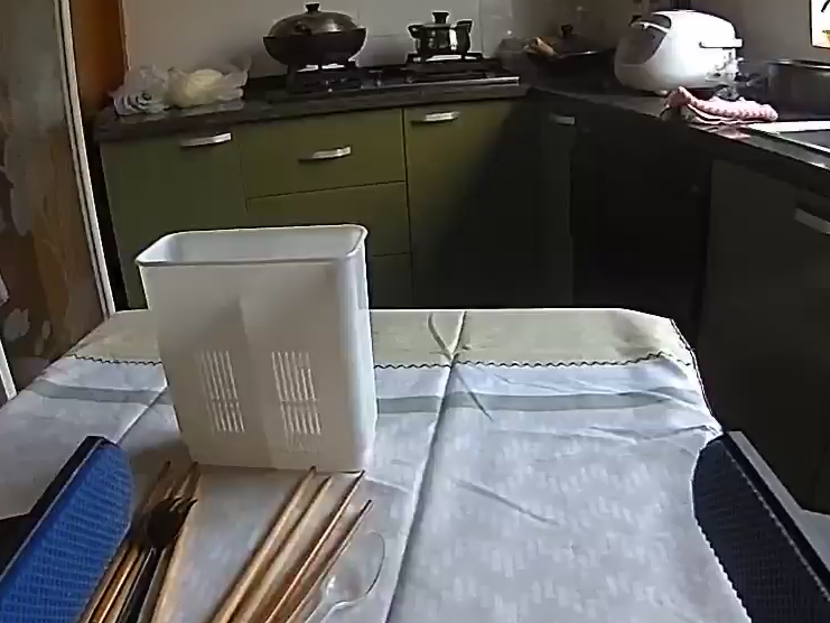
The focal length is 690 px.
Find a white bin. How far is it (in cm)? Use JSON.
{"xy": [262, 318], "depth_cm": 41.7}
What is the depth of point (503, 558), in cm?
36.8
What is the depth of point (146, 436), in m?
0.51
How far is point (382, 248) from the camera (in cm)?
206.9
